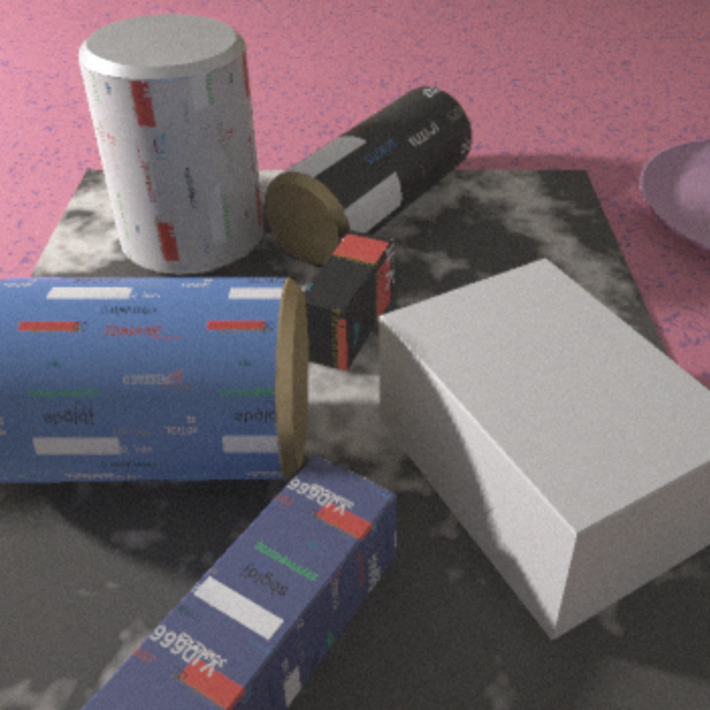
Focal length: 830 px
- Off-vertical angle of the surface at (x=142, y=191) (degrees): 0
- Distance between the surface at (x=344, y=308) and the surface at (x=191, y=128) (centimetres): 10.9
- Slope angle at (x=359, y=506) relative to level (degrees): 0
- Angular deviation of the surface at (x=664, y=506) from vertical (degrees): 0
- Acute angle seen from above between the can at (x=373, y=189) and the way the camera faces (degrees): 36
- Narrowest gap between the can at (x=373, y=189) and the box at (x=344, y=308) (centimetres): 0.5
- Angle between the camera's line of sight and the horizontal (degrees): 42
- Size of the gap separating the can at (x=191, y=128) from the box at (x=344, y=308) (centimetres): 5.8
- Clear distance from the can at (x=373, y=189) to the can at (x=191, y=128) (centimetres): 0.4
